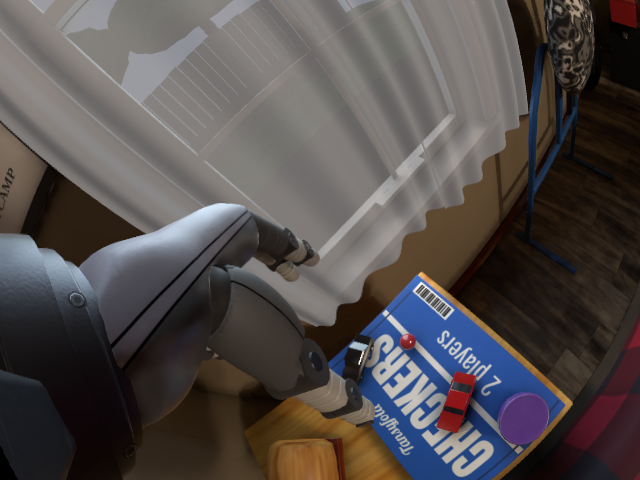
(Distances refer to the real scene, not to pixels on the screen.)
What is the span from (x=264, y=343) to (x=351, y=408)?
61 mm

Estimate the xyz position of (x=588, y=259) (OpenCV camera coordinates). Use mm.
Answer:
(1015, 74, 643)

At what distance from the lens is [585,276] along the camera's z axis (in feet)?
2.064

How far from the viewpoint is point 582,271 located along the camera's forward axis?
64.5 centimetres

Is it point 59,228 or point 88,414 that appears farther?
point 59,228

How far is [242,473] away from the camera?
0.373 meters

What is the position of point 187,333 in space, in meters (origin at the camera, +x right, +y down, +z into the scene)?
(-0.030, 0.021, 0.054)

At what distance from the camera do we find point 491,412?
217mm

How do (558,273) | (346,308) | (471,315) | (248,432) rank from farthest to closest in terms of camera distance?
(558,273)
(346,308)
(248,432)
(471,315)

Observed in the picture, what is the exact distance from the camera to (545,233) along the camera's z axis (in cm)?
80.5

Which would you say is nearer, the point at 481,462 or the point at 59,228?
the point at 481,462

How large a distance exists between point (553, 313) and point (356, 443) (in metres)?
0.843

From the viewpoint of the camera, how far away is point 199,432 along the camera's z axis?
1.304 feet

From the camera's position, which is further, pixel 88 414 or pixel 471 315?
pixel 471 315

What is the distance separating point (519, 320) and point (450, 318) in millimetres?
708

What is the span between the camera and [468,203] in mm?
666

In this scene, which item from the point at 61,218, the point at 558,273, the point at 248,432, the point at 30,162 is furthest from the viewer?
the point at 558,273

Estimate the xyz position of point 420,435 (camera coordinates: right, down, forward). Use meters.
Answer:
(0.122, 0.238, 0.248)

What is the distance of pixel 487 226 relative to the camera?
0.812 m

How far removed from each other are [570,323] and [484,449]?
0.794m

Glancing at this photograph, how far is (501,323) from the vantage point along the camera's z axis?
771 millimetres

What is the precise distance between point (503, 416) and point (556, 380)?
0.751 meters

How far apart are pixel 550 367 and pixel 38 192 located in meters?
1.268
